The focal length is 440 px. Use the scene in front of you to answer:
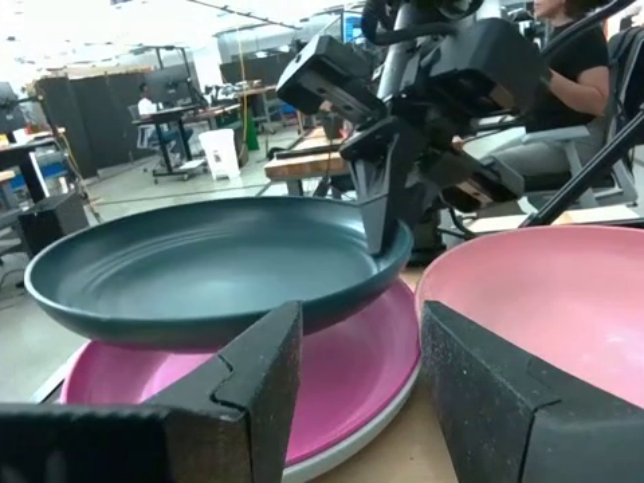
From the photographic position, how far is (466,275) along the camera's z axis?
0.900 ft

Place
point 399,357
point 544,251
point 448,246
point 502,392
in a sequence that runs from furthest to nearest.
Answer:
point 448,246 > point 544,251 > point 399,357 > point 502,392

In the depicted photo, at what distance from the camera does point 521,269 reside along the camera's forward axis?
277 millimetres

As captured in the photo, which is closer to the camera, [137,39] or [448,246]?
[448,246]

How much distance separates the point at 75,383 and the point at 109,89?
6148mm

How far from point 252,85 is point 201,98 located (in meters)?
0.666

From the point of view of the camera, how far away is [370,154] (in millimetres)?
286

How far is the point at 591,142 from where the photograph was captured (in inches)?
62.88

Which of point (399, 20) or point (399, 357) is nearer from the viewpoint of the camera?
point (399, 357)

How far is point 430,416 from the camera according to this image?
20.9 cm

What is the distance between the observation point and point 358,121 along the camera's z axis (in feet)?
0.932

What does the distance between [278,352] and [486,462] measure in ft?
0.130

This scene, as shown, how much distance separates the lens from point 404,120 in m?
0.278

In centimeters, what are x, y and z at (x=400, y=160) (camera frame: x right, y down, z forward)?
(4.9, -5.1, 27.1)

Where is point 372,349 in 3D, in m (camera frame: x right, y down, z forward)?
(0.029, 0.062, 0.250)

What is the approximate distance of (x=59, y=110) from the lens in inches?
205.21

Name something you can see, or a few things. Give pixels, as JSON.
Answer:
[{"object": "plate", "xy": [211, 262]}]

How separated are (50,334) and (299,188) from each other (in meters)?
1.975
